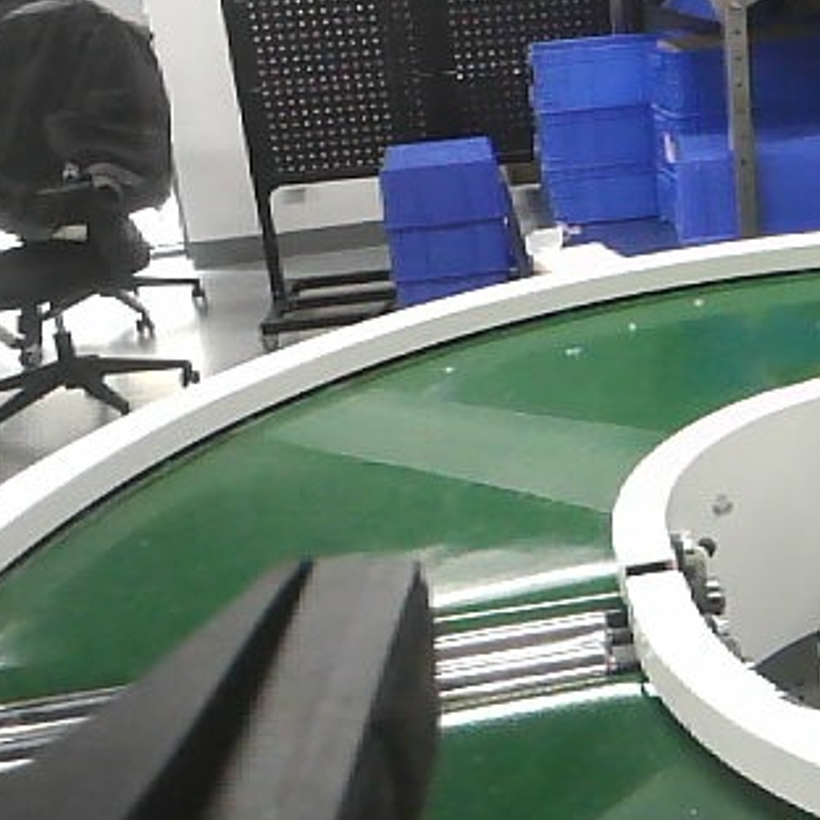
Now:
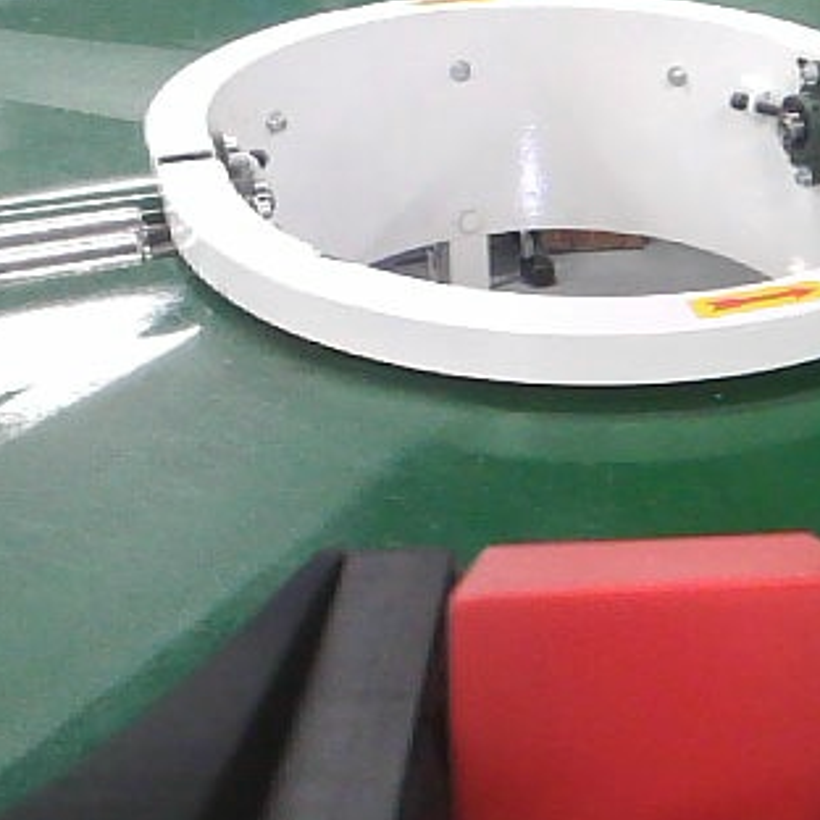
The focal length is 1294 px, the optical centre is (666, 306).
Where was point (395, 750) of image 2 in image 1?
on the gripper
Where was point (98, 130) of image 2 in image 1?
[564, 517]
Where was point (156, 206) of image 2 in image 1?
[620, 612]
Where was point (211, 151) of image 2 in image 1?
[672, 559]
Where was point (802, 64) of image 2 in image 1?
out of view
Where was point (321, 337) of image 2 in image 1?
[787, 793]
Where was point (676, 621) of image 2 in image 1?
out of view
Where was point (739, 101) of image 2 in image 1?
out of view
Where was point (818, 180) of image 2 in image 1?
out of view
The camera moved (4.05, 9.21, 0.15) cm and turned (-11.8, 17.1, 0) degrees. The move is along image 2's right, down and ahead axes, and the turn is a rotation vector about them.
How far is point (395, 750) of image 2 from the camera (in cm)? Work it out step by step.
In image 1: it moves with the camera, so can't triangulate
Estimated depth ≈ 8.9 cm
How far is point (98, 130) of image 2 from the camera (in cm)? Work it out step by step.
In image 1: (564, 517)
Lens distortion: small
Corrected for the turn = (564, 517) rotated by (11.8, -17.1, 0) degrees = (156, 252)
Shift in y = 252 - 130 = 122 px
Pixels from centre = 252 - 306 = -54 px
Depth = (focal length × move down - pixels from centre × move ahead) / shift = (1294 × 9.21 - (-54) × 0.15) / 122 = (11917.74 - (-8.1)) / 122 = 11925.84 / 122 = 97.8 cm
